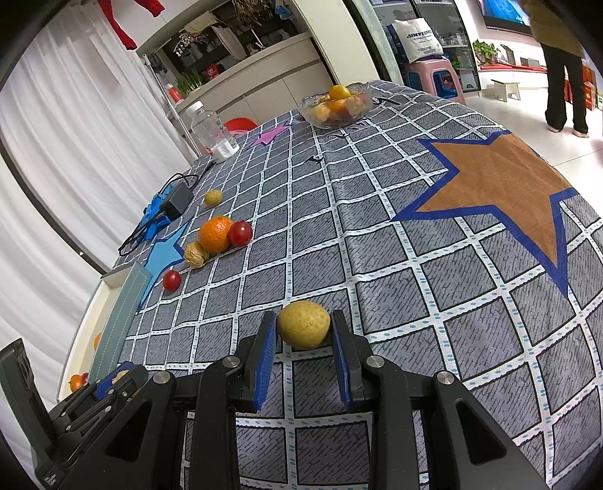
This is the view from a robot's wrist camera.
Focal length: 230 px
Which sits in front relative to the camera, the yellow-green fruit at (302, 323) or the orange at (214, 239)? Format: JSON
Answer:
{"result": "yellow-green fruit"}
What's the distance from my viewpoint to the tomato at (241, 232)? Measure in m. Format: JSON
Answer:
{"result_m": 0.208}
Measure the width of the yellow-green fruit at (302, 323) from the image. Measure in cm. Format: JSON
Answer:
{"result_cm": 2.6}
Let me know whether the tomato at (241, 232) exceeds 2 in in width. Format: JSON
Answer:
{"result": false}
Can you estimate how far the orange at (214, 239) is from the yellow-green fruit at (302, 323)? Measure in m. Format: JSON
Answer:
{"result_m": 0.145}
